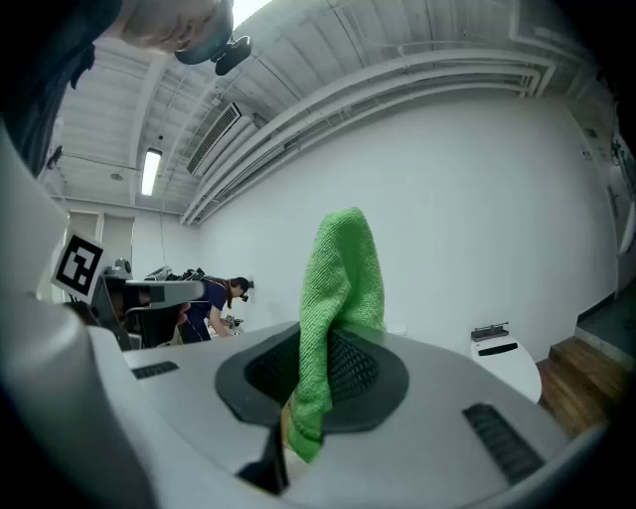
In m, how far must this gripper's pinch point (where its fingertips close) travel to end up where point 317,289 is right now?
0.028

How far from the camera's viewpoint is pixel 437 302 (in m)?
0.868

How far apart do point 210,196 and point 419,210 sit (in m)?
2.888

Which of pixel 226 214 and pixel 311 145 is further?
pixel 226 214

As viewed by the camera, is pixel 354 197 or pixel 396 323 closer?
pixel 396 323

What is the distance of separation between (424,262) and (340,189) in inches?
37.26

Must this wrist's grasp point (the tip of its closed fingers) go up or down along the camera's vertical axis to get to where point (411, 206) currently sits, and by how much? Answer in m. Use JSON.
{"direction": "up", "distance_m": 0.388}

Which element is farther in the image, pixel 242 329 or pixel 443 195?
pixel 242 329

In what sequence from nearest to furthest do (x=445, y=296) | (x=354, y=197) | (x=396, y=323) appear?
(x=445, y=296) < (x=396, y=323) < (x=354, y=197)

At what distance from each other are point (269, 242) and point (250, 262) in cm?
46.2

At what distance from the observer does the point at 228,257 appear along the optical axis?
230.1 cm

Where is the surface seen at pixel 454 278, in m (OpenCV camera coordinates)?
(0.943, 0.198, 0.819)

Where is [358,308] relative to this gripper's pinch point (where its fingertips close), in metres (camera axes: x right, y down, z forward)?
(0.037, -0.008, 0.002)

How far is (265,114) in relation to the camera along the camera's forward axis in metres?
1.250

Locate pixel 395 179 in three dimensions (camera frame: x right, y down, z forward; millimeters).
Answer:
(621, -578, 1076)

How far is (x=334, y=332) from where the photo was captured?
0.090 metres

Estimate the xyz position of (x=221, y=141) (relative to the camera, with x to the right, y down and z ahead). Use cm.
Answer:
(-109.8, -122.6, 128.8)

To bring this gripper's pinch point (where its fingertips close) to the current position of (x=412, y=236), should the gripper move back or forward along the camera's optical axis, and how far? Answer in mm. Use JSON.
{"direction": "forward", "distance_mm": 890}

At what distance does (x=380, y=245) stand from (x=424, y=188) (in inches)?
22.30

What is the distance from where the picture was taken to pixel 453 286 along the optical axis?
818 millimetres

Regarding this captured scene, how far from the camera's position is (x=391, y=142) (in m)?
1.087

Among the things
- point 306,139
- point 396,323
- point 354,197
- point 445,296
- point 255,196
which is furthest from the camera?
point 255,196

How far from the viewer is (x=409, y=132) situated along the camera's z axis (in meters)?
0.998

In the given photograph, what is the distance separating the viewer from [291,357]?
8.5 cm

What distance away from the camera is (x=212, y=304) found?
1.072m

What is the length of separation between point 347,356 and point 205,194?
10.226 feet

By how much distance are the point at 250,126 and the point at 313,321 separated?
71.91 inches
